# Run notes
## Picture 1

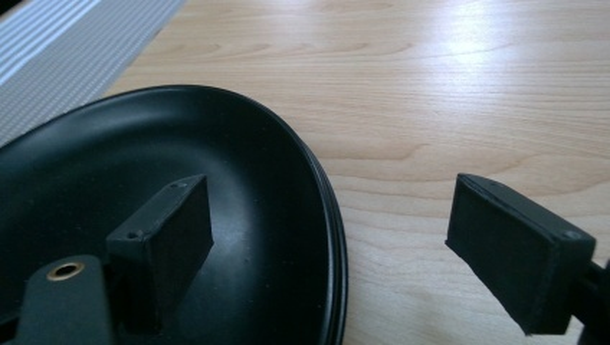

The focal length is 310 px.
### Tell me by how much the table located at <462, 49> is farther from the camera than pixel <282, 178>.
7.0 centimetres

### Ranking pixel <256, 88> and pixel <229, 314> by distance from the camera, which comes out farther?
pixel <256, 88>

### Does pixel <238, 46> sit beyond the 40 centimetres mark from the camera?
no

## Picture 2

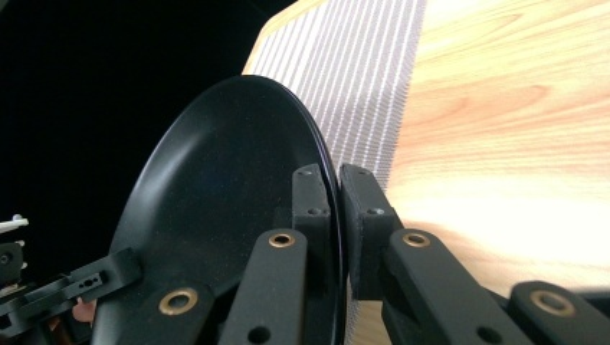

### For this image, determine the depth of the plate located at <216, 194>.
19.1 centimetres

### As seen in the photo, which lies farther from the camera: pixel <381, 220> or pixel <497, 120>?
pixel <497, 120>

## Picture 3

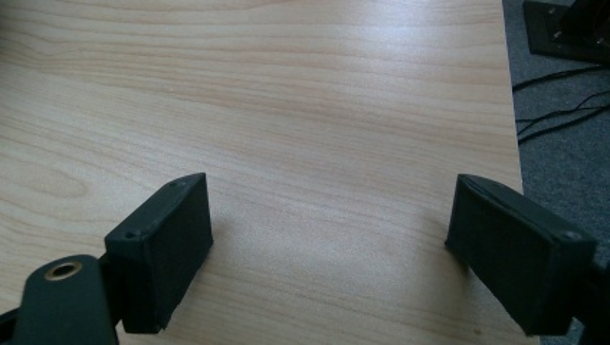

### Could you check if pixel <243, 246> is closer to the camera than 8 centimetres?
no

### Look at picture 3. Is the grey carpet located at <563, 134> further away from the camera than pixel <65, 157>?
yes

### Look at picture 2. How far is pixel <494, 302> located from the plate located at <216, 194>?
16.4 centimetres

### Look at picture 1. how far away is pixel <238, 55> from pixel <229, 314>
21.3 centimetres

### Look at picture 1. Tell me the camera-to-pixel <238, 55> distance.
27.1 centimetres

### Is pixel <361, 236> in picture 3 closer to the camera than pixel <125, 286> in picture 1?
no

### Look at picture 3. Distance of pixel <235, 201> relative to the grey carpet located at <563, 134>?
124.2 centimetres

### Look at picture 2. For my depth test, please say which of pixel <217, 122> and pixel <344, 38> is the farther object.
pixel <344, 38>

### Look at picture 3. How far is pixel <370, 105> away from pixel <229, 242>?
7.8 centimetres

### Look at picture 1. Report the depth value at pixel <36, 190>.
17.8 centimetres

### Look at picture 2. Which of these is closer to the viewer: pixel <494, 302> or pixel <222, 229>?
pixel <494, 302>

